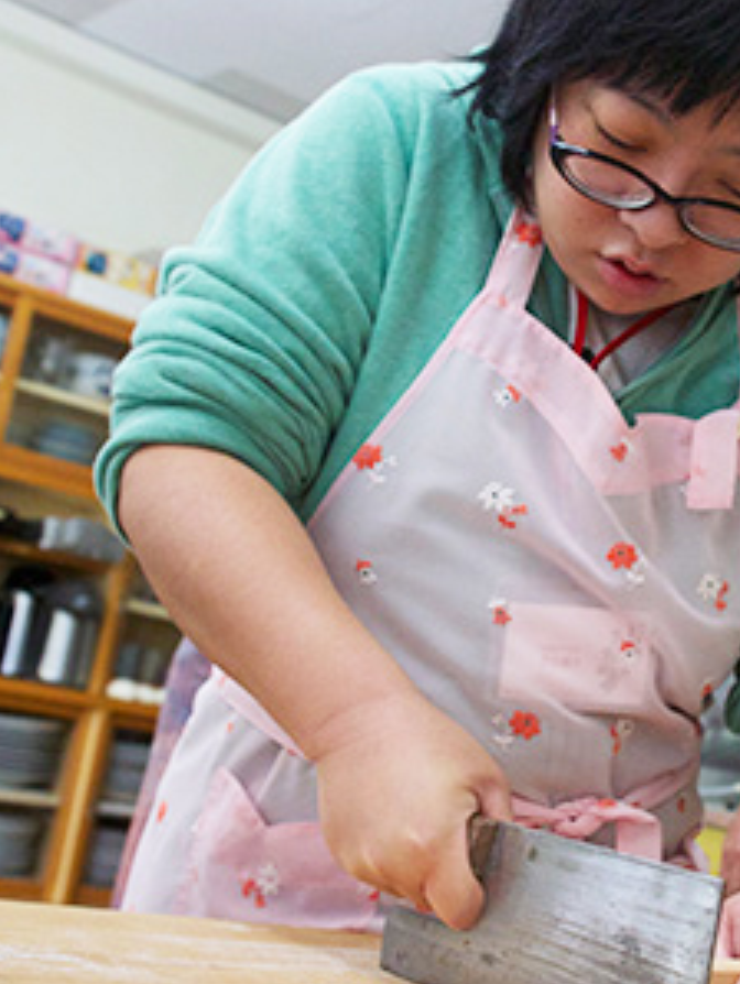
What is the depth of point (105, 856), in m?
4.781
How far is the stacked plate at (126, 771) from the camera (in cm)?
482.0
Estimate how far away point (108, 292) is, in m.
4.727
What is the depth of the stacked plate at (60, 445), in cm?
475.0
